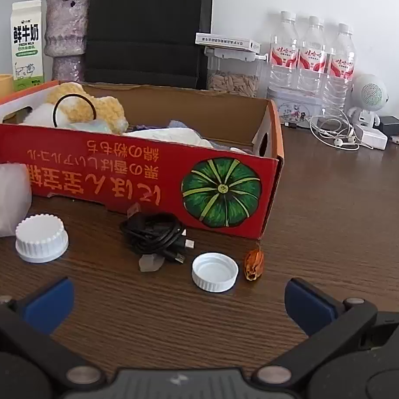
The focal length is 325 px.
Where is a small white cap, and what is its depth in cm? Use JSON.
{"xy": [215, 272], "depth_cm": 20.9}
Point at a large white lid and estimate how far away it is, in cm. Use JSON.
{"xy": [41, 237], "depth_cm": 21.2}
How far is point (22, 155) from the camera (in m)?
0.27
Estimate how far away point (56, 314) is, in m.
0.10
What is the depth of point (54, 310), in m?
0.10
